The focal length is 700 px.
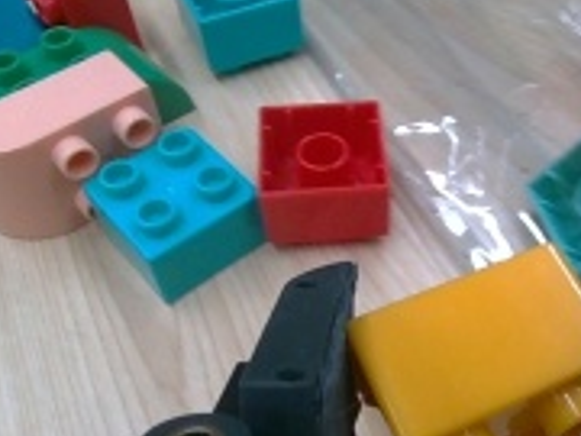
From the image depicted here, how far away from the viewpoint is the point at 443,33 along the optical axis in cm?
24.1

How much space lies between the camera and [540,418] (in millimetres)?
84

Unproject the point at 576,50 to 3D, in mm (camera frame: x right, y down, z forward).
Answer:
(97, -57, 230)

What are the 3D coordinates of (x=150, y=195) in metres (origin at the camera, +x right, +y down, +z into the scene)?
(-0.033, -0.005, 0.180)

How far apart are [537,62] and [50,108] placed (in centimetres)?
14.8

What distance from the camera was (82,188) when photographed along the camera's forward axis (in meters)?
0.188

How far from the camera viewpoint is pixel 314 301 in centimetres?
9.0

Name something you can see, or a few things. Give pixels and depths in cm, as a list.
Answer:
- yellow brick (485, 350): 8.5 cm

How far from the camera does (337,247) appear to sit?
188 millimetres

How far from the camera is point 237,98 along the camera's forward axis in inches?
9.00

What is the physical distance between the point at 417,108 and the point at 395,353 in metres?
0.143

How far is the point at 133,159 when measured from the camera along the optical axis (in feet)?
0.620

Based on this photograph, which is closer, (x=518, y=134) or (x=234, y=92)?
(x=518, y=134)

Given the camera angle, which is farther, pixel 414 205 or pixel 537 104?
pixel 537 104

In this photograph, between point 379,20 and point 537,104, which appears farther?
point 379,20

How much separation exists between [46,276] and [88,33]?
0.247ft

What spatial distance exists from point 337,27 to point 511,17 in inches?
2.42

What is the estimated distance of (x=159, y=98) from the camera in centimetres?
21.6
